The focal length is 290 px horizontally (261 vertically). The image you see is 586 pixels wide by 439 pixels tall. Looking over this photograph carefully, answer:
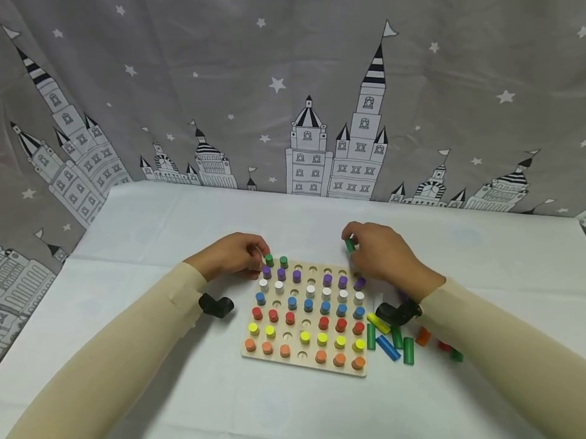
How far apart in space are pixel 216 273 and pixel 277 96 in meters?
0.341

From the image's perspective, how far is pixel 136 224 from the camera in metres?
0.620

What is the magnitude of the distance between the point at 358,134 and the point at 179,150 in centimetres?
36.5

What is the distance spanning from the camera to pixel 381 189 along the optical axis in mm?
637

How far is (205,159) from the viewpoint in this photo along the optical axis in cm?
62.0

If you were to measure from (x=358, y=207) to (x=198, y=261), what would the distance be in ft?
1.252

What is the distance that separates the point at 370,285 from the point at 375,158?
0.268m

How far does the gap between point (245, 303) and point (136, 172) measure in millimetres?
462

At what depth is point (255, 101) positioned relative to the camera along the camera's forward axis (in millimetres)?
506

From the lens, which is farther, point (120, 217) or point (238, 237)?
point (120, 217)

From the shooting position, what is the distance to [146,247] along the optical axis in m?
0.579

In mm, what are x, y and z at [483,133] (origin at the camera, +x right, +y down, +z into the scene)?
(306, -154, 496)

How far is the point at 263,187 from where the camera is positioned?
67.7 centimetres

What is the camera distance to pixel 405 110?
499 mm

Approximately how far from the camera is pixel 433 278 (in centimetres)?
39.1

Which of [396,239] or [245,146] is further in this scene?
[245,146]

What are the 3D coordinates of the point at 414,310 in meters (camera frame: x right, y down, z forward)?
(0.163, 0.137, 0.409)

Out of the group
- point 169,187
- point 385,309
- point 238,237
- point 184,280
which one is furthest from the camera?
point 169,187

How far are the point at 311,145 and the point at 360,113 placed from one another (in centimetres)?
10.9

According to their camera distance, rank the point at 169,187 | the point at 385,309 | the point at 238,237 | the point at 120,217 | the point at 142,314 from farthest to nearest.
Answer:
the point at 169,187 → the point at 120,217 → the point at 238,237 → the point at 385,309 → the point at 142,314

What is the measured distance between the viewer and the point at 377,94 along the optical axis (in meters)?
0.482

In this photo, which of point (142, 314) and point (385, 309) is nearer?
point (142, 314)

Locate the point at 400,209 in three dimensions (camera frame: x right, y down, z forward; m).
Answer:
(0.231, -0.024, 0.651)
